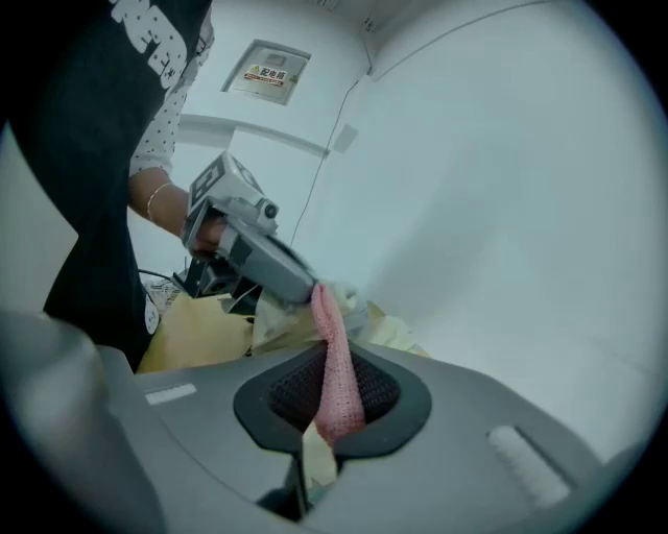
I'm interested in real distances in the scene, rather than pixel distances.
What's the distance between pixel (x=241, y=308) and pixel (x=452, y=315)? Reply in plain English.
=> Between pixel (x=241, y=308) and pixel (x=452, y=315), the distance is 43.4 cm.
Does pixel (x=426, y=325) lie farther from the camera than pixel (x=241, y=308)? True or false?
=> True.
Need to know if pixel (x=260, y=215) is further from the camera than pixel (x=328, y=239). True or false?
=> False.
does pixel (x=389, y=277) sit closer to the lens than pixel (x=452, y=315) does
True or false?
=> False.
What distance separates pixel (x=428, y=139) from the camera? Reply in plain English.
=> Looking through the camera, pixel (x=428, y=139) is about 41.7 cm away.
